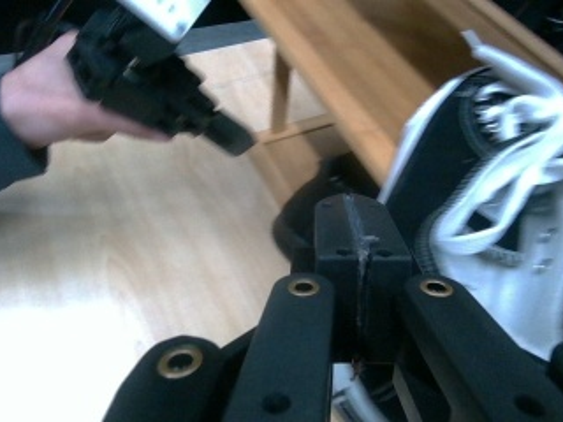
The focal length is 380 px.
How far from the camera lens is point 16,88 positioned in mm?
281

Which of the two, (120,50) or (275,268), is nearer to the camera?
(120,50)

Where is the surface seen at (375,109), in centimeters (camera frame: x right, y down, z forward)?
(6.5, -6.9, 25.6)

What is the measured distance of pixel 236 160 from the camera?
1.530 ft

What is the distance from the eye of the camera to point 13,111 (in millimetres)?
283

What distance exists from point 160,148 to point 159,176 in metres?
0.04

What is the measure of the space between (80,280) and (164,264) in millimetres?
76

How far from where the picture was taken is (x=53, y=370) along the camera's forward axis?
328mm

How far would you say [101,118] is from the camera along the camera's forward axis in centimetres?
28.4

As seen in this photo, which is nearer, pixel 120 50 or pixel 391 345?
pixel 391 345

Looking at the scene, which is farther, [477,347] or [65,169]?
[65,169]

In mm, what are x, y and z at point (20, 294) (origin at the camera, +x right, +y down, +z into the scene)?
(-235, 76, 360)

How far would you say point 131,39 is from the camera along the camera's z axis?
246 millimetres

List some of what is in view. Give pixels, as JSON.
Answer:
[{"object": "shoe", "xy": [544, 218]}]

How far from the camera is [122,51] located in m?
0.26

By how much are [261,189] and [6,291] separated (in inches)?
10.25

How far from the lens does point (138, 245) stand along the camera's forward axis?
396 mm

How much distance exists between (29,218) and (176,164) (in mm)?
156
